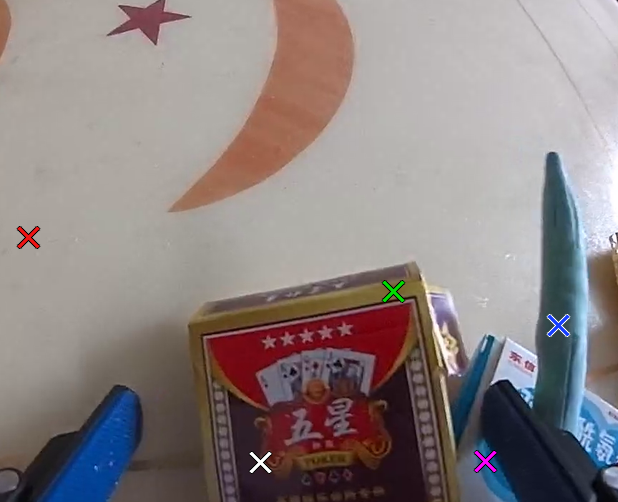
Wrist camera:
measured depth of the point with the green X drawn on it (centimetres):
10
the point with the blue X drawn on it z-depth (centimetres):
10
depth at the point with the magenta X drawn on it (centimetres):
10
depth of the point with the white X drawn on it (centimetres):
9
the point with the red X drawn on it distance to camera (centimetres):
13
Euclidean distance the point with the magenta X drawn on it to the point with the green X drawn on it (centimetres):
6
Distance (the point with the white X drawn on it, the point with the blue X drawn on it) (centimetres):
8
